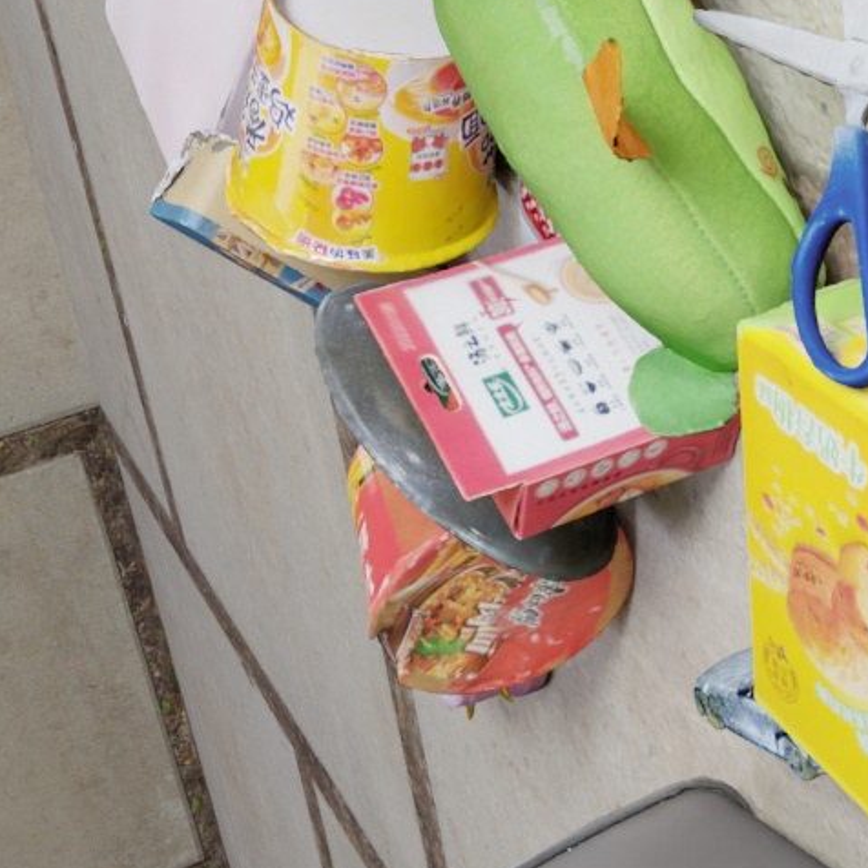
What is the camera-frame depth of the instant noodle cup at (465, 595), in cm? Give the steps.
Edge pixels: (346, 484), (634, 578)
Actual size across the line of sight: about 15.7 cm
Size in the image = sqrt((634 - 346)^2 + (578 - 484)^2) = 303 px
Focal length: about 1670 px
Distance = focal length * actual size / size in the image = 1670 * 15.7 / 303 = 86.5 cm
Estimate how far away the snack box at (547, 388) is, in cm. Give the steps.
Edge pixels: (484, 259), (620, 502)
Actual size across the line of sight: about 11.7 cm
Size in the image = sqrt((620 - 484)^2 + (502 - 259)^2) = 278 px
Distance = focal length * actual size / size in the image = 1670 * 11.7 / 278 = 70.3 cm
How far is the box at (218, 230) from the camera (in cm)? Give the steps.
Edge pixels: (185, 142), (396, 278)
Actual size across the line of sight: about 14.0 cm
Size in the image = sqrt((396 - 185)^2 + (278 - 142)^2) = 251 px
Distance = focal length * actual size / size in the image = 1670 * 14.0 / 251 = 93.1 cm
